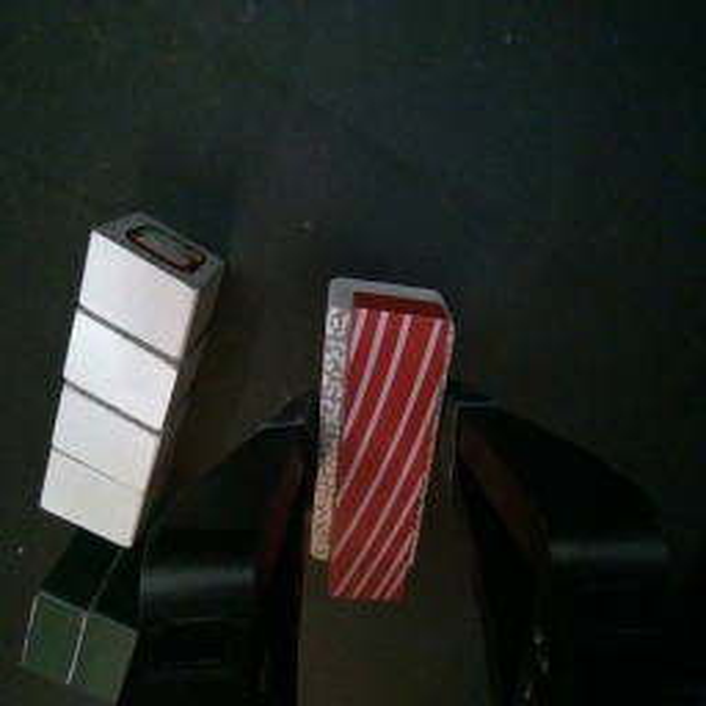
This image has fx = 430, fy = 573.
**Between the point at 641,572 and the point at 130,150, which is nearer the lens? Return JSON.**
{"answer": "point at 641,572"}

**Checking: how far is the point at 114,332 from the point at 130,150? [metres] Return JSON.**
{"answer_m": 0.071}

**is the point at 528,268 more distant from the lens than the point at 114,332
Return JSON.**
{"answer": true}

